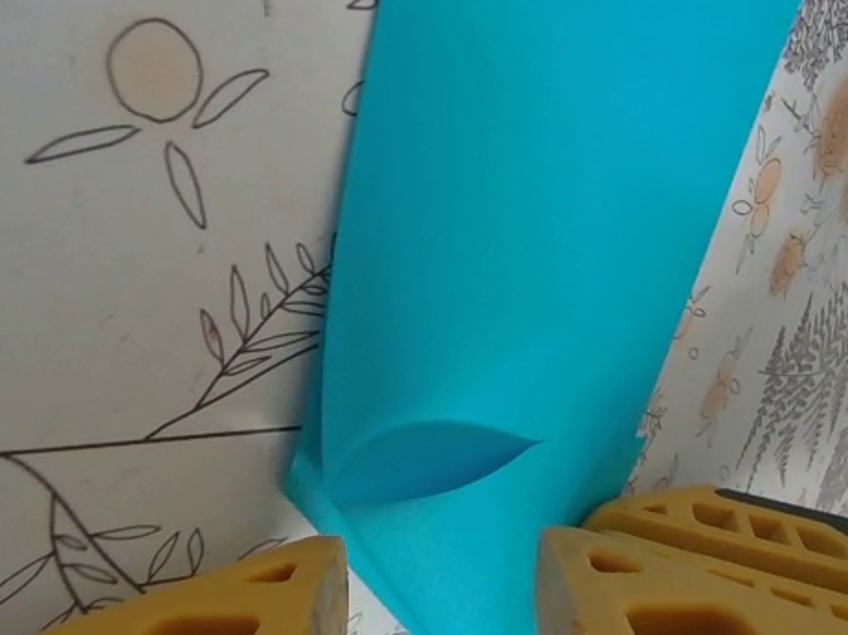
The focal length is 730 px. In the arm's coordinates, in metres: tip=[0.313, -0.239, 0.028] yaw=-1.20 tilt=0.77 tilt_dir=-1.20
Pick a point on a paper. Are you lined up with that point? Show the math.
Paper: at (564, 188)
Where the gripper would land if lowered vertically: (363, 506)
Gap right in the picture: about 0.044 m
Gap up in the picture: about 0.038 m
Picture right, in the arm's axes = (cos(yaw), sin(yaw)) = (cos(-1.20), sin(-1.20)) = (0.362, -0.932)
Picture up, in the arm's axes = (-sin(yaw), cos(yaw)) = (0.932, 0.362)
Move = gap right * picture right + gap up * picture up = 0.044 * (0.362, -0.932) + 0.038 * (0.932, 0.362) = (0.051, -0.027) m
Goal = tip + move = (0.313, -0.239) + (0.051, -0.027) = (0.364, -0.266) m
Distance to move = sqrt(0.051^2 + (-0.027)^2) = 0.058 m
Lined up (within 0.02 m)? 0.058 >= 0.02, so no
